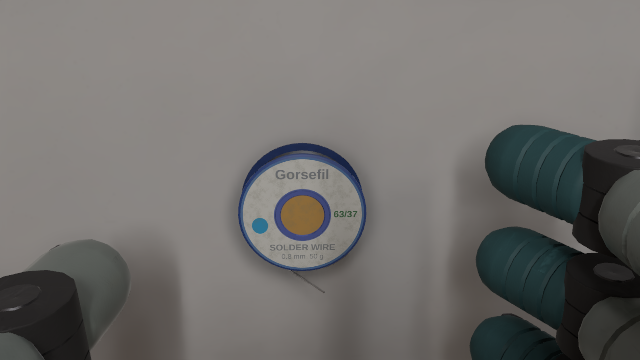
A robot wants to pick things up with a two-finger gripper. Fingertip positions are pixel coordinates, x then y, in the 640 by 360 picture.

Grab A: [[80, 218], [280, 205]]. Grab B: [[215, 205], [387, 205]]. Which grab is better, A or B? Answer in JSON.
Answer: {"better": "B", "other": "finger_hits_object"}

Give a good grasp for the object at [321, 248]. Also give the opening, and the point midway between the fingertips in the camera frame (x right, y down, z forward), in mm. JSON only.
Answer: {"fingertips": [[216, 203], [386, 201]], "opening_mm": 75, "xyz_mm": [-8, 10, 253]}

